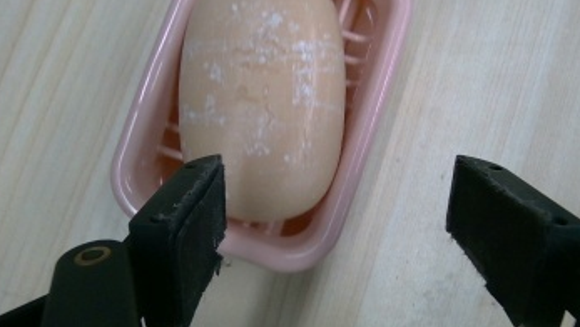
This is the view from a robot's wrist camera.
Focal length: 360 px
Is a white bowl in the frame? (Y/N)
N.
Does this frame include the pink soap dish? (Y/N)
Y.
